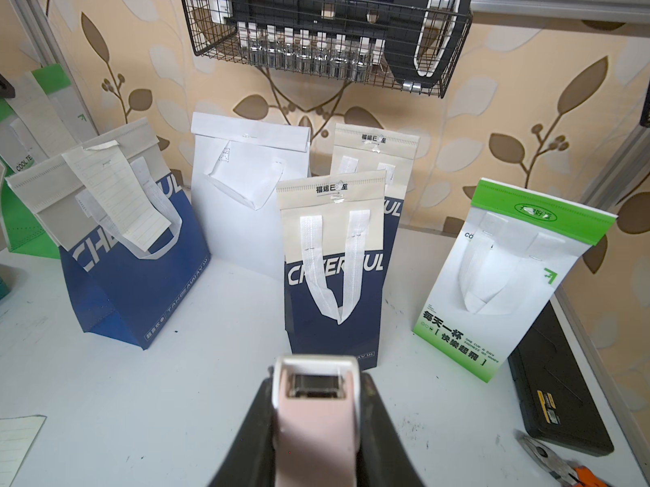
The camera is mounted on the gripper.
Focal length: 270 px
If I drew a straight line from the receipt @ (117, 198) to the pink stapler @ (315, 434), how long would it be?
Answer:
Roughly 40.2cm.
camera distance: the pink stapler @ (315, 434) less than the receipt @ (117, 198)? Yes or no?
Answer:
Yes.
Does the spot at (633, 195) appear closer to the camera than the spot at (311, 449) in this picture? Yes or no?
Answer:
No.
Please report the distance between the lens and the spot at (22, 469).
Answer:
Roughly 31.4cm.
